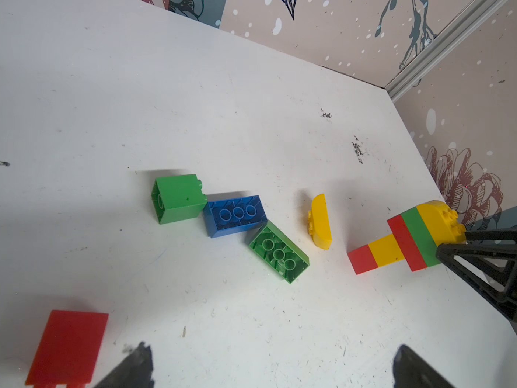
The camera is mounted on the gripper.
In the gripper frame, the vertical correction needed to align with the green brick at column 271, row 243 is 6cm down.
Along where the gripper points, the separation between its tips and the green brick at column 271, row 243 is 17cm.
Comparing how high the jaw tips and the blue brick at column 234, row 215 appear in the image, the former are lower.
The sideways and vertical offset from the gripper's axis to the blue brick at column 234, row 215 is 4cm left and 3cm down.
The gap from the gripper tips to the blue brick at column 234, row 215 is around 18cm.
